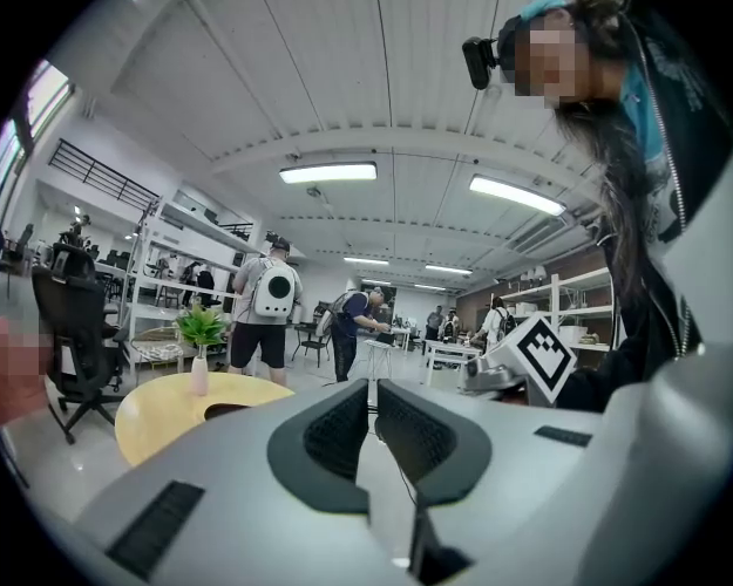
Tell me the distance from the viewpoint to the spot at x=238, y=321.
[a] 2.79 m
[b] 1.39 m
Answer: b
For the spot at x=412, y=274 and the spot at x=469, y=192, which is farther from the camera?
[a] the spot at x=412, y=274
[b] the spot at x=469, y=192
Answer: a
Which is further into the scene, the spot at x=328, y=363 or the spot at x=270, y=390?
[a] the spot at x=328, y=363
[b] the spot at x=270, y=390
Answer: a
Estimate the true distance between the spot at x=270, y=390 and the spot at x=469, y=192.
[a] 5.89 m
[b] 2.91 m
[c] 4.14 m
[d] 8.39 m
Answer: b
Given the spot at x=503, y=211 and the spot at x=388, y=302, return the one closer to the camera.
[a] the spot at x=388, y=302
[b] the spot at x=503, y=211
Answer: b
